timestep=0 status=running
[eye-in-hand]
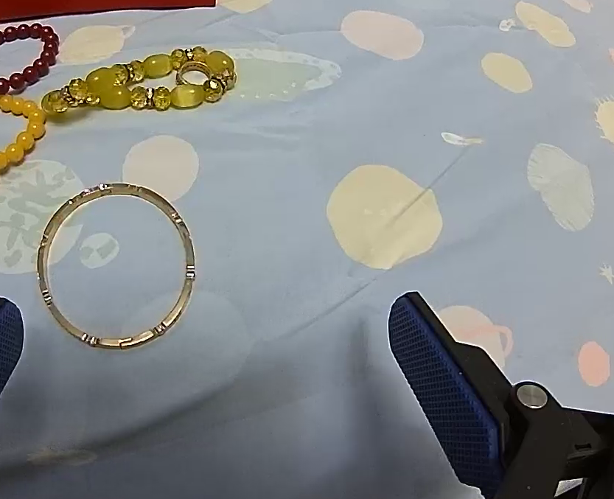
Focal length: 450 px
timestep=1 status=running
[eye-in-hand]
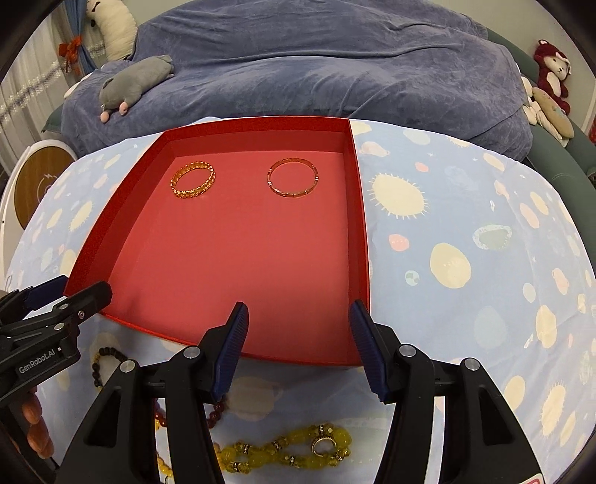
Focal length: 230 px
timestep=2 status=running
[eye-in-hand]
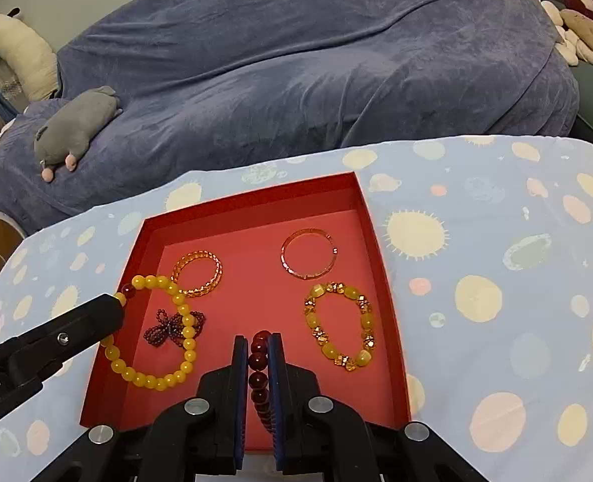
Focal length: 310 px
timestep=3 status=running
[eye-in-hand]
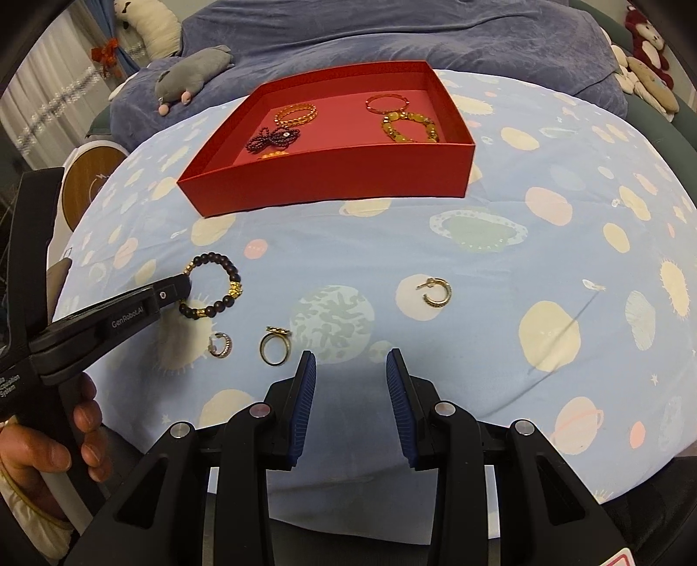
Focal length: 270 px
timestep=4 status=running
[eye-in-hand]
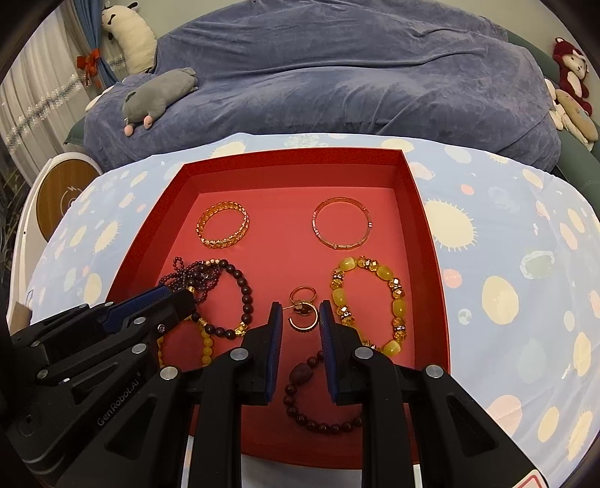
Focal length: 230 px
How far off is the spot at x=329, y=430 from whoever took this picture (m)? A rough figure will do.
0.12 meters

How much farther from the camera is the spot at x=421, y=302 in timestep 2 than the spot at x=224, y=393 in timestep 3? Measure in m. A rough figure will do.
0.09 meters

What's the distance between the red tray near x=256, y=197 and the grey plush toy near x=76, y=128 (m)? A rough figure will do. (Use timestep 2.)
0.96 meters

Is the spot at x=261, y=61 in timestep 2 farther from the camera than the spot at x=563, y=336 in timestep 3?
Yes

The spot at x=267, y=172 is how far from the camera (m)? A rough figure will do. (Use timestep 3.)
0.18 meters

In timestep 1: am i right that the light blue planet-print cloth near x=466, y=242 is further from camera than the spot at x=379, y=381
Yes

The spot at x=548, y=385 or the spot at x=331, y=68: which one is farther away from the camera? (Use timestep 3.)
The spot at x=331, y=68

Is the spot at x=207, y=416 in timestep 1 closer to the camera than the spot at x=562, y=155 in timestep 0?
Yes

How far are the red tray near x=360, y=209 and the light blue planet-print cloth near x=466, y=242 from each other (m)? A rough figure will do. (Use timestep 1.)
0.13 meters

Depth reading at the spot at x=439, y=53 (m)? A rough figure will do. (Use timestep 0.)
0.23 meters

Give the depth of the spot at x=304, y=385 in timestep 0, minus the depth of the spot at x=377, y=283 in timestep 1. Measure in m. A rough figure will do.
-0.03 meters

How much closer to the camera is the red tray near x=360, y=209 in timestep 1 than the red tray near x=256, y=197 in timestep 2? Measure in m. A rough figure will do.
0.16 meters

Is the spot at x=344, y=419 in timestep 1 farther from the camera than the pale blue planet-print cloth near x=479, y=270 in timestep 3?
No

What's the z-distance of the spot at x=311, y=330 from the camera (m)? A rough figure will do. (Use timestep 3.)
0.16 meters

